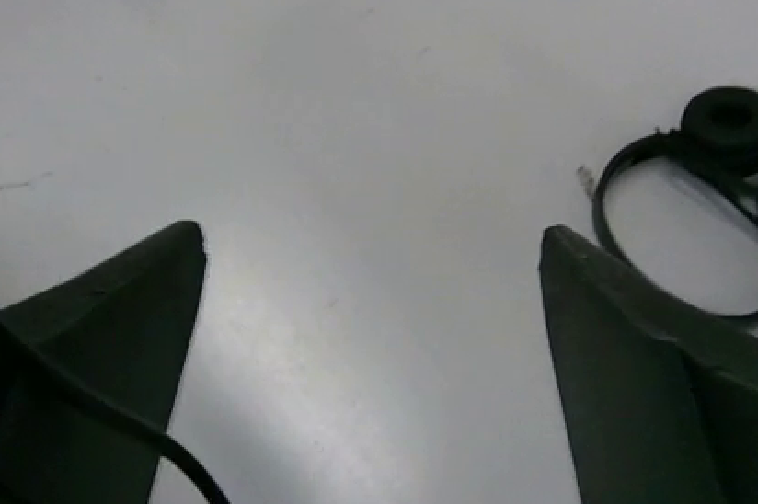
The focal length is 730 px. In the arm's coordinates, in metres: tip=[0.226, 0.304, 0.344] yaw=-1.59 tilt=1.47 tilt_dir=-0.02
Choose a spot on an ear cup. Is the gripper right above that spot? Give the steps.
Ear cup: at (735, 124)
Spot straight below the gripper: (393, 499)
Error right in the picture ≈ 0.244 m
Error up in the picture ≈ 0.240 m
Picture right, in the arm's axes = (cos(yaw), sin(yaw)) = (cos(-1.59), sin(-1.59)) = (-0.019, -1.000)
Picture up, in the arm's axes = (-sin(yaw), cos(yaw)) = (1.000, -0.019)
Move = error right * picture right + error up * picture up = 0.244 * (-0.019, -1.000) + 0.240 * (1.000, -0.019) = (0.235, -0.249) m
Goal = tip + move = (0.226, 0.304) + (0.235, -0.249) = (0.461, 0.055) m
Length of the move = sqrt(0.235^2 + (-0.249)^2) = 0.342 m
Lined up (within 0.02 m)? 0.342 >= 0.02, so no
